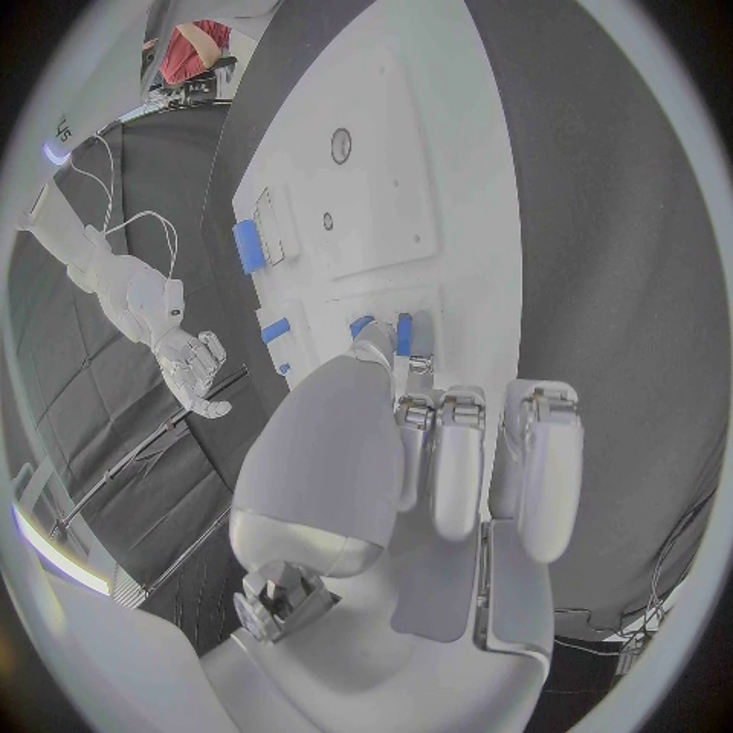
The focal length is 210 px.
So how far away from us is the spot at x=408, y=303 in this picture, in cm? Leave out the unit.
14.4
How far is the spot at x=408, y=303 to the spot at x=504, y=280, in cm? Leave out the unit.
6.6
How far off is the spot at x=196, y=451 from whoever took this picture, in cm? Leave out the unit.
85.3
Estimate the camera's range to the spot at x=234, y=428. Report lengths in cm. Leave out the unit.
103.6
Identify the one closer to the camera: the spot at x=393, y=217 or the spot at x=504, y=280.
spot at x=504, y=280
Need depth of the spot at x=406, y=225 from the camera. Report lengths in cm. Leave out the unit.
12.0
